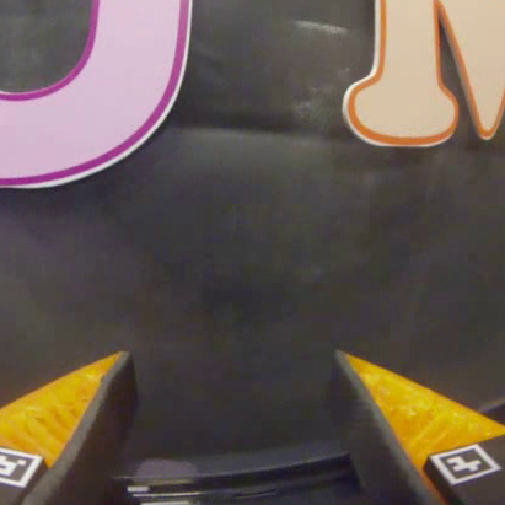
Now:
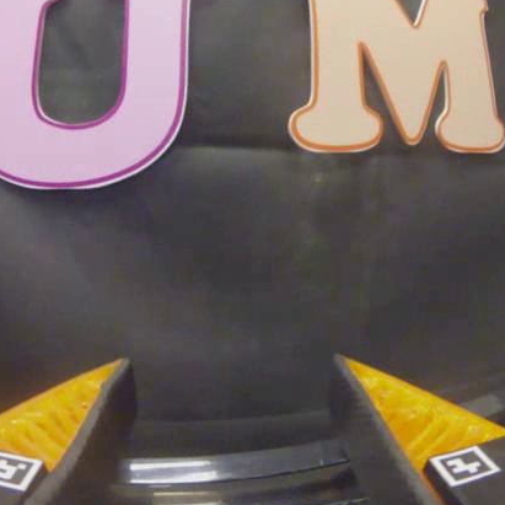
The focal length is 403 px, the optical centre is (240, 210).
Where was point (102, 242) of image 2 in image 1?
[61, 267]
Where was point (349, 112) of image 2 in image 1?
[421, 92]
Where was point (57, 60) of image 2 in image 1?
[1, 4]
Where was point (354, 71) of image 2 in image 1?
[428, 35]
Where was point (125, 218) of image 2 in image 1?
[93, 233]
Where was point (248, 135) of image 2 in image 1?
[281, 113]
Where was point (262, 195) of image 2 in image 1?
[294, 203]
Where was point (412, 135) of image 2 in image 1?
[487, 127]
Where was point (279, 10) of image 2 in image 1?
out of view
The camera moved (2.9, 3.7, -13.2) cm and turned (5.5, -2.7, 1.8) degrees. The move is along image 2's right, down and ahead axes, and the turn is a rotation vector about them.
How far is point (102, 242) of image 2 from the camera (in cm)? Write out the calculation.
In image 1: (61, 267)
Lens distortion: too large to triangulate
Depth ≈ 38.7 cm
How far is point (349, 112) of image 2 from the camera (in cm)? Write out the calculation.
In image 1: (421, 92)
Lens distortion: too large to triangulate
Depth ≈ 41.3 cm
